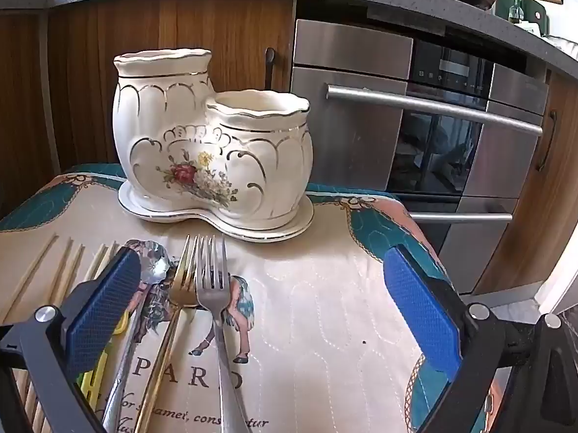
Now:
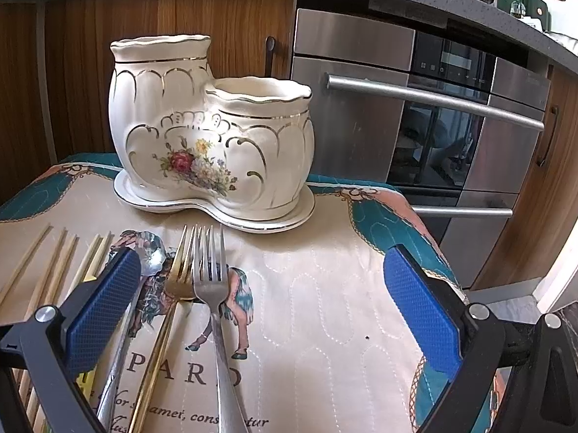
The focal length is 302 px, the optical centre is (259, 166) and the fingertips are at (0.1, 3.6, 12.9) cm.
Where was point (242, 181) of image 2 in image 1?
[243, 192]
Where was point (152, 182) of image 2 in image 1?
[156, 193]
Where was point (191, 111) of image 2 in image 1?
[193, 125]
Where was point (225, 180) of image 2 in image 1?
[226, 191]
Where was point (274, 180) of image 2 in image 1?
[274, 192]
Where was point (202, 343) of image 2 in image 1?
[204, 348]
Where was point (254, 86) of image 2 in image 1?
[254, 100]
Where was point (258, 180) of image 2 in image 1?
[258, 191]
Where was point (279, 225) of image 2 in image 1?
[279, 234]
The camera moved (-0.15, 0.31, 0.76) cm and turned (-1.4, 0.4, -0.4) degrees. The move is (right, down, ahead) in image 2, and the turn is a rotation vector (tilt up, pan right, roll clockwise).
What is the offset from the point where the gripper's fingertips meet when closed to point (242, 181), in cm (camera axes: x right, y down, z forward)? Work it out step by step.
Match in image 1: (243, 192)
Lens distortion: small
Corrected for the turn = (243, 192) rotated by (1.4, -0.4, 0.4) degrees = (241, 184)
Disparity in y = 184 - 181 = 3 px, too small to triangulate
Estimated depth ≈ 21.0 cm
Right of the camera = (x - centre x) * depth / focal length = (242 - 259) * 21.0 / 302 = -1.2 cm
Down from the camera = (y - centre y) * depth / focal length = (181 - 166) * 21.0 / 302 = 1.0 cm
From the fingertips = (right, down, depth) - fingertips = (-1.2, 1.0, 21.0) - (0.1, 3.6, 12.9) = (-1.3, -2.6, 8.1) cm
Between the fingers? no
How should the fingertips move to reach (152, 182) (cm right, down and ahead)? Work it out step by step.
Match in image 1: (156, 193)
Lens distortion: small
Corrected for the turn = (156, 193) rotated by (1.4, -0.4, 0.4) degrees = (154, 185)
Disparity in y = 185 - 182 = 3 px, too small to triangulate
Estimated depth ≈ 23.6 cm
Right of the camera ≈ -8.7 cm
Down from the camera ≈ 1.3 cm
From the fingertips = (right, down, depth) - fingertips = (-8.7, 1.3, 23.6) - (0.1, 3.6, 12.9) = (-8.8, -2.3, 10.7) cm
Between the fingers? no
